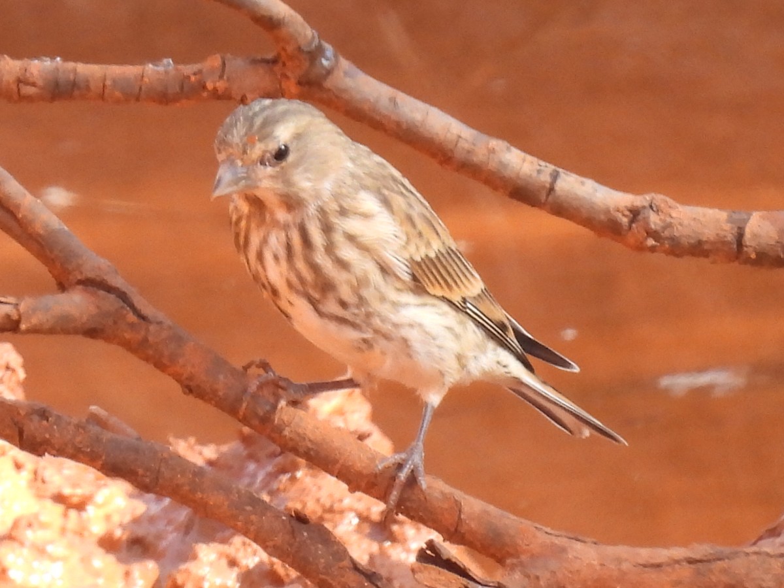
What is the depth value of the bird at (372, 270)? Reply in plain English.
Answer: The bird at (372, 270) sits 29.0 centimetres from the camera.
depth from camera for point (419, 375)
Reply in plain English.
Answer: Looking through the camera, point (419, 375) is about 31.1 centimetres away.
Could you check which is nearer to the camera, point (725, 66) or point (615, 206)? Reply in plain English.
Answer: Of the two, point (725, 66) and point (615, 206), the one nearest the camera is point (615, 206).
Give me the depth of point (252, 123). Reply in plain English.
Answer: Judging by eye, point (252, 123) is 27.5 centimetres from the camera.
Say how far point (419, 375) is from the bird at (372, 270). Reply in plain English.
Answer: A string stretched from point (419, 375) to the bird at (372, 270) would measure 3.4 centimetres.
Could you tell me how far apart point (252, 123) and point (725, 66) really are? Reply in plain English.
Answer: The distance of point (252, 123) from point (725, 66) is about 21.3 centimetres.
